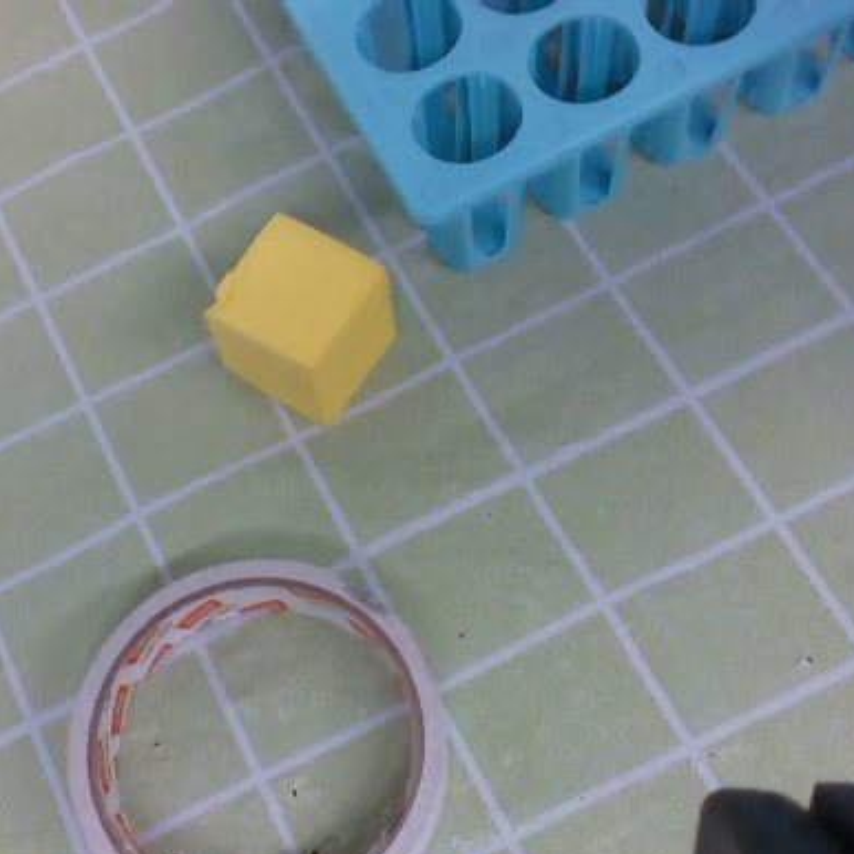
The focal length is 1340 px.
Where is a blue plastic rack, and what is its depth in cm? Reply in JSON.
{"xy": [483, 100], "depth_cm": 35.5}
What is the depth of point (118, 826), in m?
0.327
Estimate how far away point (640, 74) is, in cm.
34.0
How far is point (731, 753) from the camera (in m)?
0.323
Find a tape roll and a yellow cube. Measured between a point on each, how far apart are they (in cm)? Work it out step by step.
Tape roll: at (206, 598), depth ≈ 34.5 cm
Yellow cube: at (301, 319), depth ≈ 34.7 cm
Gap across the image ≈ 7.6 cm
Depth gap = 34.7 − 34.5 = 0.2 cm
Straight-line distance = √(gap across the image² + depth gap²) = √(7.6² + 0.2²) = 7.6 cm
